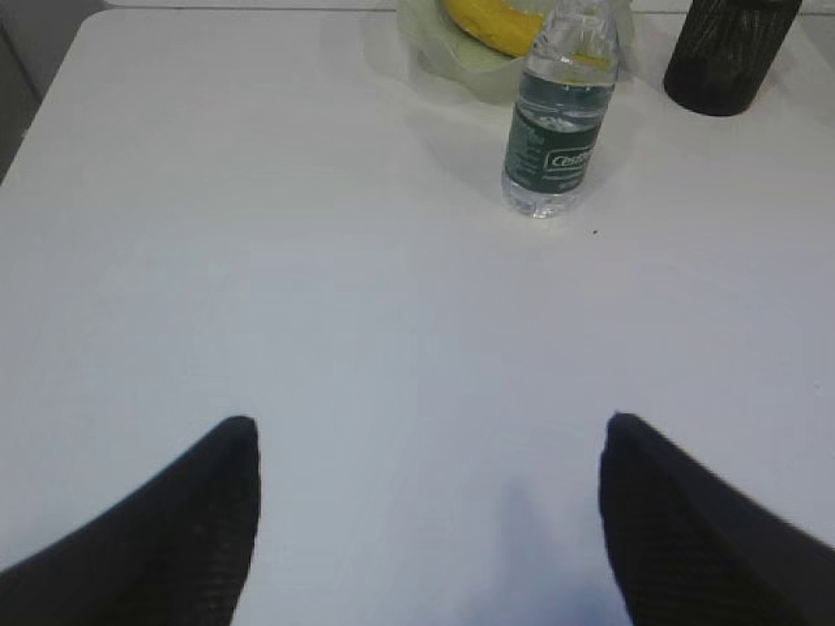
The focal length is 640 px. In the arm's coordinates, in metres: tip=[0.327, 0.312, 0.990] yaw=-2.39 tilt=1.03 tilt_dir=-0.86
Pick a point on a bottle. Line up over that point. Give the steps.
Bottle: pixel (569, 71)
Where the gripper would land: below the image
Error right in the image ≈ 0.094 m
Error up in the image ≈ 0.294 m
Image right, in the arm's axes = (cos(yaw), sin(yaw)) = (cos(-2.39), sin(-2.39)) = (-0.731, -0.683)
Image up, in the arm's axes = (-sin(yaw), cos(yaw)) = (0.683, -0.731)
Move = error right × image right + error up × image up = 0.094 × (-0.731, -0.683) + 0.294 × (0.683, -0.731) = (0.132, -0.279) m
Target = tip + move = (0.327, 0.312) + (0.132, -0.279) = (0.459, 0.033) m
Length of the move = √(0.132² + (-0.279)²) = 0.309 m
Already lined up (within 0.02 m)? 0.309 ≥ 0.02, so no
